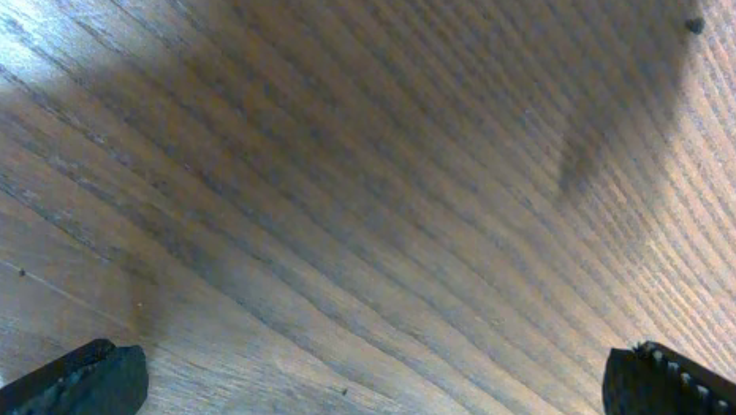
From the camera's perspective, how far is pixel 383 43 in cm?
9.7

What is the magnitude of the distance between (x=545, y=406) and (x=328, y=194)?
0.103 meters

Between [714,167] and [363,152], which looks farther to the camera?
[714,167]

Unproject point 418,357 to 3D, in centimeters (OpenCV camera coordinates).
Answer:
(1.3, 3.8, 13.3)

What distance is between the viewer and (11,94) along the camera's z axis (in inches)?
3.24

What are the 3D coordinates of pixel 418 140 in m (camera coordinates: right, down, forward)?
(0.011, -0.014, 0.108)

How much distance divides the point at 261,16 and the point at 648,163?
103 millimetres

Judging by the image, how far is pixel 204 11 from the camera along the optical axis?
0.282ft

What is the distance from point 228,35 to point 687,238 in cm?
13.8

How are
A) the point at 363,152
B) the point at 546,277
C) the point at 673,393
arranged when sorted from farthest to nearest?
the point at 546,277
the point at 363,152
the point at 673,393

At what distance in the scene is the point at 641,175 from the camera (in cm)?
13.3

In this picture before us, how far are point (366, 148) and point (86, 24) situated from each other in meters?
0.053

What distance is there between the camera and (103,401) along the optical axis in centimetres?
9.1

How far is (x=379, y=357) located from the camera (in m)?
0.128

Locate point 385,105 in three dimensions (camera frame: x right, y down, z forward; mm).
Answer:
(4, -20, 103)

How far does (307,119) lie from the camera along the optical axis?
9.9cm

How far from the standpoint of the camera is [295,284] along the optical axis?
0.112 meters

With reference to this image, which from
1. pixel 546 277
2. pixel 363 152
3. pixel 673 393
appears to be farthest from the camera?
pixel 546 277

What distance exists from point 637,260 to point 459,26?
0.089 m

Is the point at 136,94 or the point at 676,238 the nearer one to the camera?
the point at 136,94

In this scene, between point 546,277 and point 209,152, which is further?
point 546,277

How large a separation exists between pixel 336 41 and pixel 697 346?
160 mm

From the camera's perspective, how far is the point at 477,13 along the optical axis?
101mm
